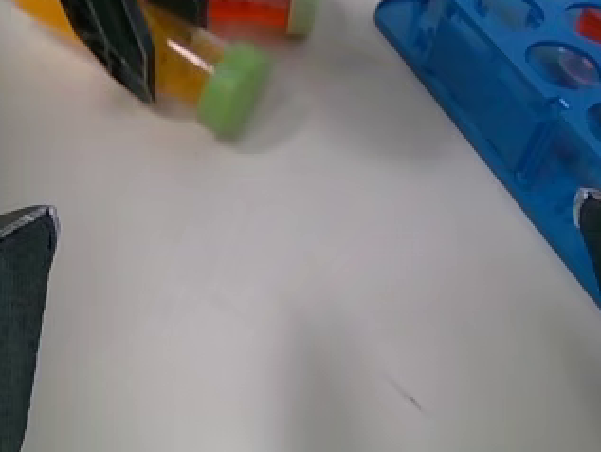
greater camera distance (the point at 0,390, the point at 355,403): point at 355,403
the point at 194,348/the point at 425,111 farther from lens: point at 425,111
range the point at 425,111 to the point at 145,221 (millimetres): 129
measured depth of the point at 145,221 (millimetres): 245
